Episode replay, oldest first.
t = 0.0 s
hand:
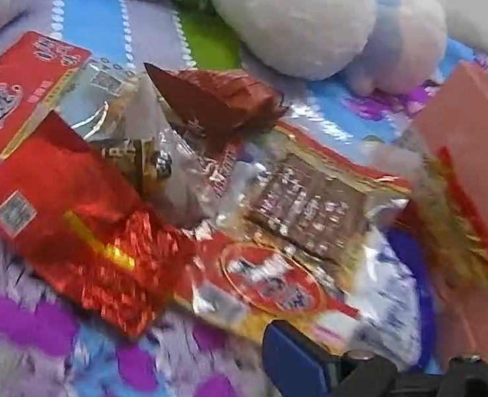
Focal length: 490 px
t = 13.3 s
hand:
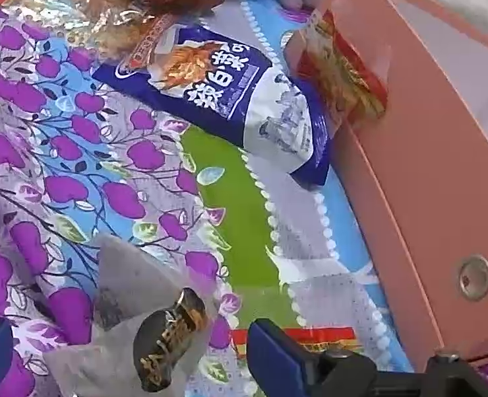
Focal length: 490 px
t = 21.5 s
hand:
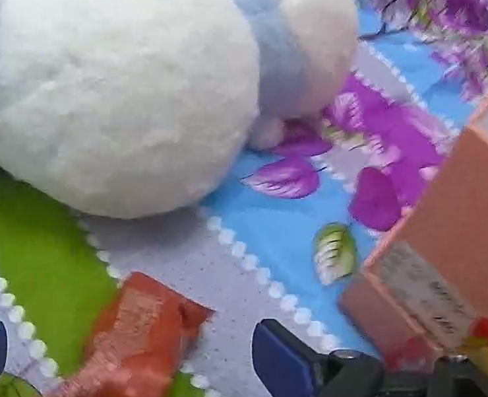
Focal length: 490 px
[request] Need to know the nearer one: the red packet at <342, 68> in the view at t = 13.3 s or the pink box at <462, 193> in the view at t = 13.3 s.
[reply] The pink box
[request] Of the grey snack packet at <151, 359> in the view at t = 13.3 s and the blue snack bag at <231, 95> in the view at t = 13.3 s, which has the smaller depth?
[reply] The grey snack packet
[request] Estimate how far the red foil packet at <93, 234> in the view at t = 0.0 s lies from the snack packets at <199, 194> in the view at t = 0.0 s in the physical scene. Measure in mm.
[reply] 68 mm
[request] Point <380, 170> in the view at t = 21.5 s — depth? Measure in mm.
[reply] 305 mm
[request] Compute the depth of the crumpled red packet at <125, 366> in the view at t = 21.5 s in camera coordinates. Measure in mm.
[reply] 148 mm
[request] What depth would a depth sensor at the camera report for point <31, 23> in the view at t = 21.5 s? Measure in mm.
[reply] 167 mm
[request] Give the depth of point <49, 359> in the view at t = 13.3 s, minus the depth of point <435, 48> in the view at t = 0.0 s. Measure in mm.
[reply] -247 mm
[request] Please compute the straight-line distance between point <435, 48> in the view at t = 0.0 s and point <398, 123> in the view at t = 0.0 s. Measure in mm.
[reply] 79 mm
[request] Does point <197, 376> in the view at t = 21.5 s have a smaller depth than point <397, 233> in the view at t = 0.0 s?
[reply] Yes
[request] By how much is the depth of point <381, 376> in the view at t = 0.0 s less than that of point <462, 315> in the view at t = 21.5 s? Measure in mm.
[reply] 91 mm
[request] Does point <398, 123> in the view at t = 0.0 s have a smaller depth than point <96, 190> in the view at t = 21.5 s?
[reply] No
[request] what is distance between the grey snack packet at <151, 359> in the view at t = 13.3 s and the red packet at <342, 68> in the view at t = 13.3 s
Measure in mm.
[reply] 267 mm
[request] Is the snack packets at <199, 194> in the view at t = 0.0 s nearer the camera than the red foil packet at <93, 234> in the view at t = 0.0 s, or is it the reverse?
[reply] The red foil packet
